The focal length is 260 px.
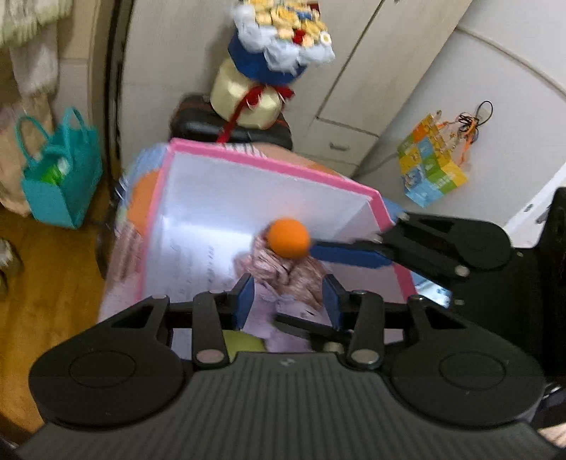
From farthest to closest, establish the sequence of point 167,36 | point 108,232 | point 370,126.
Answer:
point 370,126, point 108,232, point 167,36

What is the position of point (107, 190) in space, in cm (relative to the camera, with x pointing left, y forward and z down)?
(71.9, 88.3, -11.1)

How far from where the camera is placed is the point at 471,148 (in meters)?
0.679

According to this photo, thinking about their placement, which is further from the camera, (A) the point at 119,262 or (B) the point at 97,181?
(B) the point at 97,181

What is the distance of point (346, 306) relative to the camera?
10.4cm

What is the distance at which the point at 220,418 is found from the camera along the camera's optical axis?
0.040 meters

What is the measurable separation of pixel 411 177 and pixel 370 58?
43.7cm

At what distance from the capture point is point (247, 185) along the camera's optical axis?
229 mm

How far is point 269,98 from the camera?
2.030 ft

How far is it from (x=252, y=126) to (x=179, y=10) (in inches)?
16.24

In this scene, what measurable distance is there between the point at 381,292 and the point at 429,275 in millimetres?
100

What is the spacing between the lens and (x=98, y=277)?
29.67 inches

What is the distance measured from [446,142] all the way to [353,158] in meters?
0.526

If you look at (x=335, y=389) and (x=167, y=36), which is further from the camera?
(x=167, y=36)

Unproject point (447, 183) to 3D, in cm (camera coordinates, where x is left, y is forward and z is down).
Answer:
(-49.2, 69.1, -10.6)

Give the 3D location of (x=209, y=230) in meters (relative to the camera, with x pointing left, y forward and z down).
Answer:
(0.080, 0.270, 0.013)

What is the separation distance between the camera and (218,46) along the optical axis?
0.632 m

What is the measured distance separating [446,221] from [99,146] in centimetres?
107.4

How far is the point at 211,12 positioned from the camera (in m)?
0.541

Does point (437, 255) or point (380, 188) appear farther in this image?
point (380, 188)

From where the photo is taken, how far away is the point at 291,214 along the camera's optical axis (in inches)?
10.43

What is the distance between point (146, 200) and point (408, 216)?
25.7 cm

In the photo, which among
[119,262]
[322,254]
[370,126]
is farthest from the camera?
[370,126]
